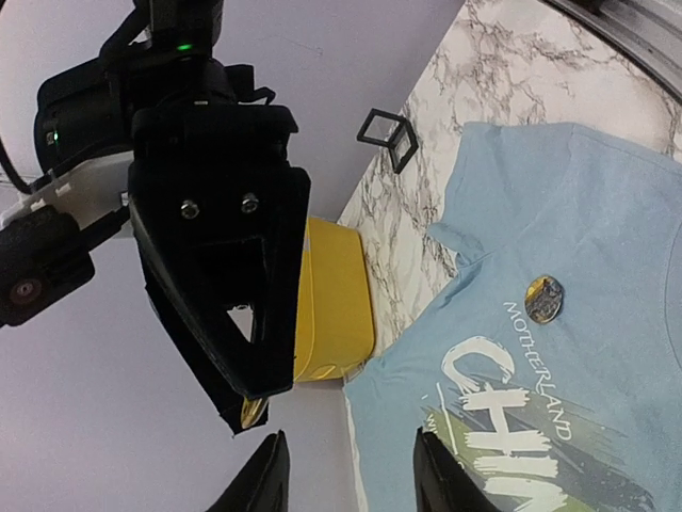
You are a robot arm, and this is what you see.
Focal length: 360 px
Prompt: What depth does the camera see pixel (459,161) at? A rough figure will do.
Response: 45 cm

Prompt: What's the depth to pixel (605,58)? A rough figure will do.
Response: 24 cm

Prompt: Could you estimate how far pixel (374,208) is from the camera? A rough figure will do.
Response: 69 cm

